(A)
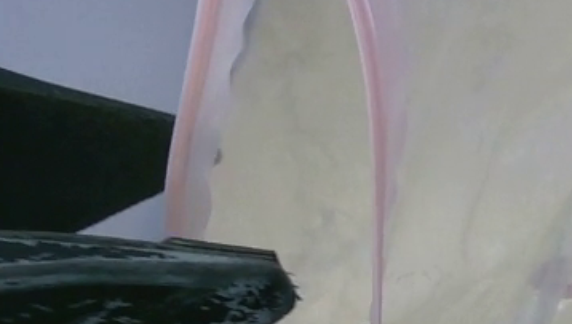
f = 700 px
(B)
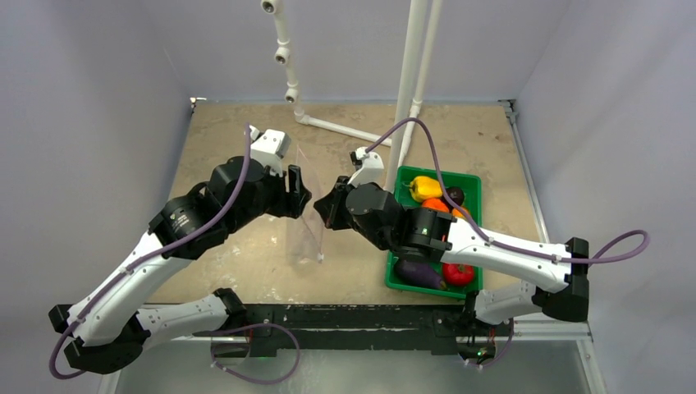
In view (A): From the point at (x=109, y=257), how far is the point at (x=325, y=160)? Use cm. Around 47.0 cm.
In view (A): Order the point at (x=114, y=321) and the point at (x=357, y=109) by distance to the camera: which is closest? The point at (x=114, y=321).
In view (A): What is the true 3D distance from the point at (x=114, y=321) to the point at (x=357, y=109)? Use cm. Around 46.7 cm.
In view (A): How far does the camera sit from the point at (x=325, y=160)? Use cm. Around 58.4 cm.
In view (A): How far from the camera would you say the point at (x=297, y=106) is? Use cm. Around 62.7 cm.
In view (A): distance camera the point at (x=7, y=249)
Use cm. Around 11.3 cm.
